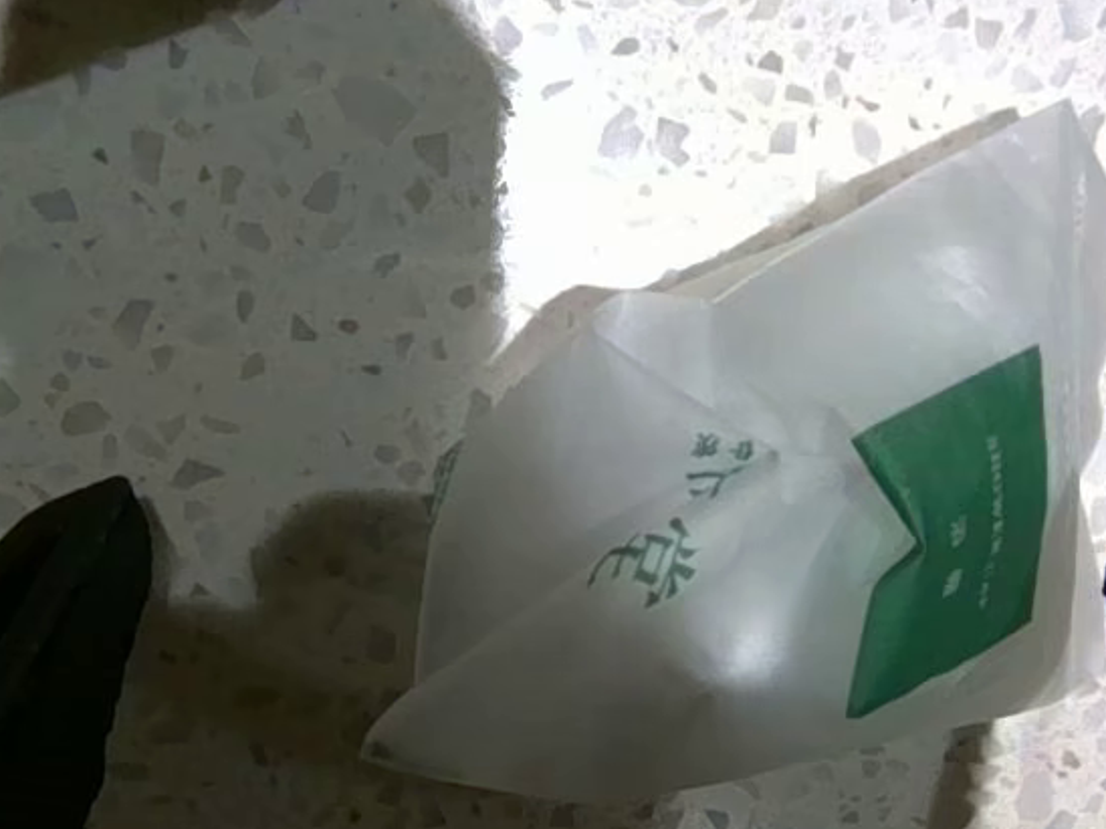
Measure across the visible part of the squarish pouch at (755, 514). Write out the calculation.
Physical size: about 4.8 cm
Edge pixels: (658, 289), (858, 749)
Apparent size = sqrt((858 - 658)^2 + (749 - 289)^2) = 502 px
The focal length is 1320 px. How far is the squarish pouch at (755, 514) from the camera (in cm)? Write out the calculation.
Distance = focal length * physical size / apparent size = 1320 * 4.8 / 502 = 12.6 cm
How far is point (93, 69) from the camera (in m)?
0.13
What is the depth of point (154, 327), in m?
0.13
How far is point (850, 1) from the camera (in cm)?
13.4
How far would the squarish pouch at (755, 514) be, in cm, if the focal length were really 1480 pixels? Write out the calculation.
Distance = focal length * physical size / apparent size = 1480 * 4.8 / 502 = 14.2 cm
